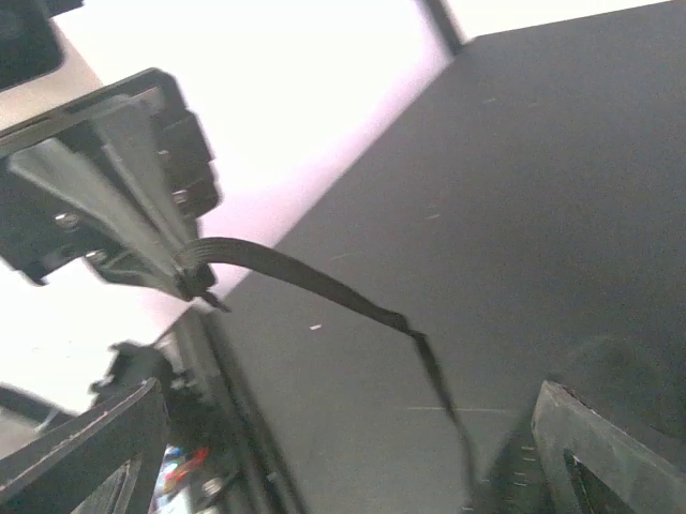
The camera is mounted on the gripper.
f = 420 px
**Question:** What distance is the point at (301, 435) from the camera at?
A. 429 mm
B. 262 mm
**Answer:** A

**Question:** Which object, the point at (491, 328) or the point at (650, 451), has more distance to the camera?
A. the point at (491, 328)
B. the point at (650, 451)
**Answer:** A

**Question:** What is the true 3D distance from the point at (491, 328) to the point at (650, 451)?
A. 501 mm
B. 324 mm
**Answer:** B

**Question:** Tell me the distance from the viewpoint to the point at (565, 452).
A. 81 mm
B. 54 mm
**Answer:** A

